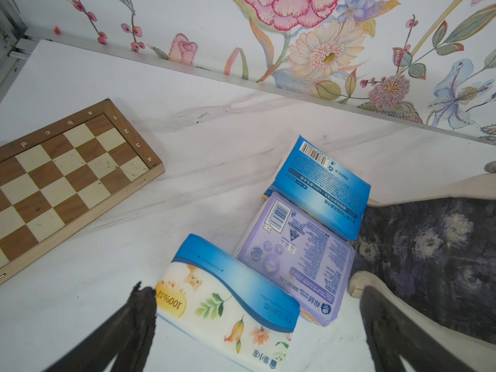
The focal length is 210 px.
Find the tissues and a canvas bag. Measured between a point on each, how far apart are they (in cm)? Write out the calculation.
Tissues: at (228, 303), depth ≈ 18.9 cm
Canvas bag: at (464, 258), depth ≈ 21.3 cm
Gap across the image ≈ 23.9 cm
Depth gap = 21.3 - 18.9 = 2.4 cm
Distance = sqrt(gap across the image^2 + depth gap^2) = sqrt(23.9^2 + 2.4^2) = 24.0 cm
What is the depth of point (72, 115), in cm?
27.3
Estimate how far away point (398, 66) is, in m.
0.427
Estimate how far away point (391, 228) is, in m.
0.305
